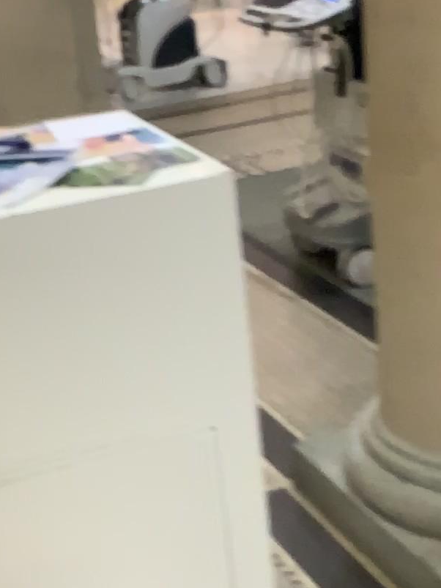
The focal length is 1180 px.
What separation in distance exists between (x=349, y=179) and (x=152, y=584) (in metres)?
2.39

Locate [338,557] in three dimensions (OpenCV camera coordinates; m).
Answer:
(0.26, 0.57, 2.54)

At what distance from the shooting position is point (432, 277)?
2285 millimetres

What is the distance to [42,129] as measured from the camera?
2139mm

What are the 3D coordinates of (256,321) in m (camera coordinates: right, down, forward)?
(0.12, 0.09, 3.83)

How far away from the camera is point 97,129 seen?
210 cm

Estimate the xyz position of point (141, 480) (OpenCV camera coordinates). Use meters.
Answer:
(-0.13, 0.30, 1.90)

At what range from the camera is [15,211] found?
5.61 ft

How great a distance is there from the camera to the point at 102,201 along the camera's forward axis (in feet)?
5.71

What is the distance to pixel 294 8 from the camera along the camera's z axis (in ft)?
12.7

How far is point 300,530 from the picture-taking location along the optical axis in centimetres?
264

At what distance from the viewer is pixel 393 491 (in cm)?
246

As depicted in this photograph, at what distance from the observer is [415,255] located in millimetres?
2294
